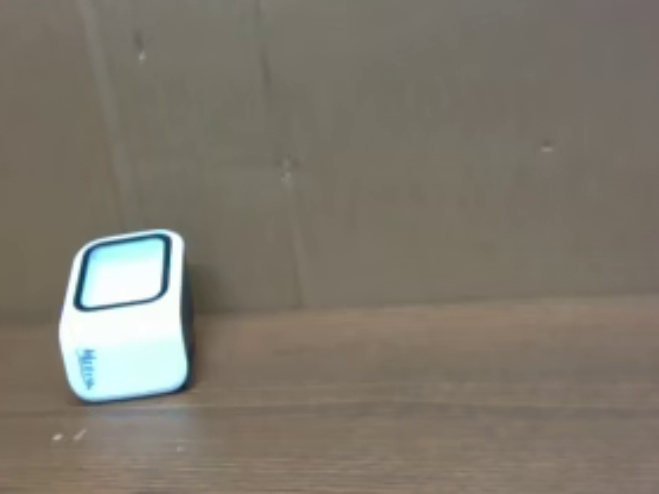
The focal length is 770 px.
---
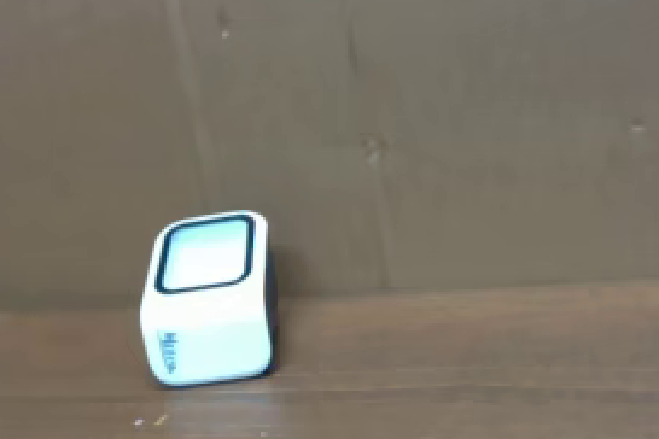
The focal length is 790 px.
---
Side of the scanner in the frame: left.
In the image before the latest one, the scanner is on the left.
